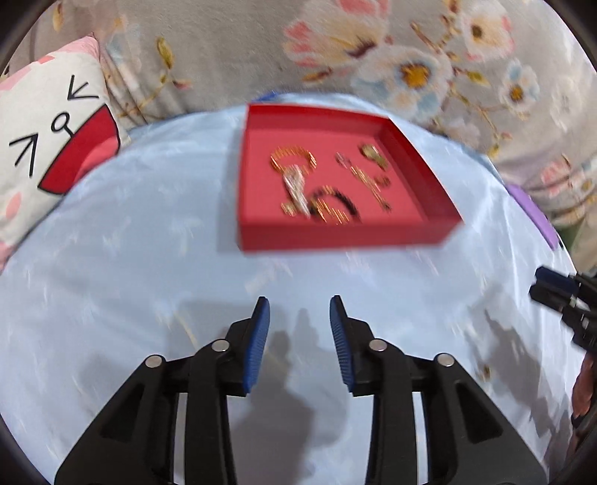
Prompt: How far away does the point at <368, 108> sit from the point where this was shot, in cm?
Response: 38.0 cm

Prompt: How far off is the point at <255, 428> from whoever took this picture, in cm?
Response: 11.2 cm

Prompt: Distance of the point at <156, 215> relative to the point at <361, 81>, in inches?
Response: 16.6 in

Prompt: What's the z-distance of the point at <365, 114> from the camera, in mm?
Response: 336 mm

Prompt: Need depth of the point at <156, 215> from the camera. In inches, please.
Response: 8.9 in

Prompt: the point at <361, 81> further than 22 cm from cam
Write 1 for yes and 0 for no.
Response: 1

